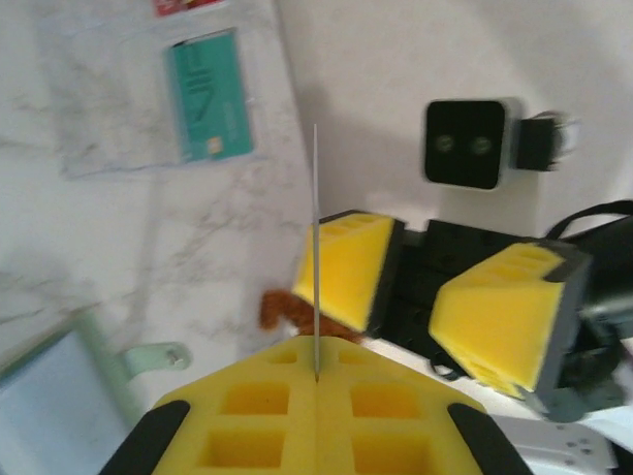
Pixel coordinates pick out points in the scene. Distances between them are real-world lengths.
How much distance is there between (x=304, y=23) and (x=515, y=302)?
693 mm

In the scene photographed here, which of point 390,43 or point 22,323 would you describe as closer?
point 22,323

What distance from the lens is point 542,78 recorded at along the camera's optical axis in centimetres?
59.0

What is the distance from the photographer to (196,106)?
28.9 centimetres

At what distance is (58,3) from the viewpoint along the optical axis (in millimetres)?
268

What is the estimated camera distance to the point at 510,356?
4.66 inches

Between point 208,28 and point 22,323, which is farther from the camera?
point 208,28

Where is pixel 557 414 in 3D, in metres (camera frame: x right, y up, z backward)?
(0.153, -0.112, -0.256)

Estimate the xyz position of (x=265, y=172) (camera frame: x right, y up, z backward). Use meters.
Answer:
(-0.066, 0.084, -0.524)

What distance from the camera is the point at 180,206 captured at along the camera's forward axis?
35.9cm

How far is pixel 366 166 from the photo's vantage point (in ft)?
2.339

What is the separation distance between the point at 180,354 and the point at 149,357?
3.4 centimetres

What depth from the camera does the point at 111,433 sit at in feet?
0.862

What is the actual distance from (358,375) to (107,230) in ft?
0.866

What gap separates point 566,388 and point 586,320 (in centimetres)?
5.3

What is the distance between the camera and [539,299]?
11.8 cm

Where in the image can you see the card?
[315, 247]

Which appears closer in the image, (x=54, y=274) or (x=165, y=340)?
(x=54, y=274)
